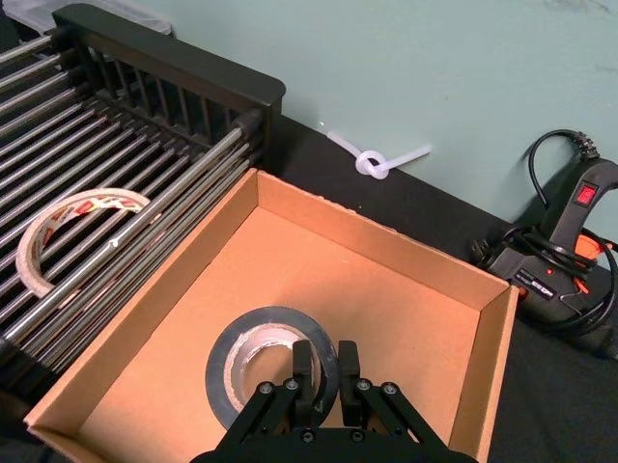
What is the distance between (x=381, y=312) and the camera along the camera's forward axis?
0.264 metres

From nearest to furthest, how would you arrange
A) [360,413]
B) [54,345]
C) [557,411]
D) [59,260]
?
[360,413] → [54,345] → [557,411] → [59,260]

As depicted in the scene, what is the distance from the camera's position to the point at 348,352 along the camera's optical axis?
0.556 feet

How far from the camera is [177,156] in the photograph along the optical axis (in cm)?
33.1

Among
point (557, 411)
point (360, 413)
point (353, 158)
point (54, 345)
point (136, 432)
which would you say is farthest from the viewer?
point (353, 158)

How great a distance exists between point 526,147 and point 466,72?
6.9cm

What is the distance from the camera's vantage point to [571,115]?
24.3 cm

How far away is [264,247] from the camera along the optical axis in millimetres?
288

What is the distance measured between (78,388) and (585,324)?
0.294 meters

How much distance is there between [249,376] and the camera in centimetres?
23.1

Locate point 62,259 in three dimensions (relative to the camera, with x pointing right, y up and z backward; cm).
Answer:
(-17.0, -1.6, -25.7)

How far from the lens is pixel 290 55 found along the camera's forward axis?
334mm

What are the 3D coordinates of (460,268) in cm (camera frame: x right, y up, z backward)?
(9.8, -2.1, -25.1)

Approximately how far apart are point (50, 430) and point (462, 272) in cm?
24.8

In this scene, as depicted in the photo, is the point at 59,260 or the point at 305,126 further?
the point at 305,126

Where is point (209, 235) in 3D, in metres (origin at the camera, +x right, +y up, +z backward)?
(-0.069, 0.001, -0.258)

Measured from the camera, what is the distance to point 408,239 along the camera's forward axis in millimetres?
255

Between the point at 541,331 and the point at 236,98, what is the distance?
10.57 inches

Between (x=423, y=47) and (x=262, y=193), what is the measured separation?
15.7 centimetres

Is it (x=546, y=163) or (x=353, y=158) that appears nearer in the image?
(x=546, y=163)

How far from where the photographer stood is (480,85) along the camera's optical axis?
0.855 ft

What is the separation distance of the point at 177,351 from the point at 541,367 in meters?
0.236

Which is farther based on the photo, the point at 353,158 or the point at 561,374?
the point at 353,158
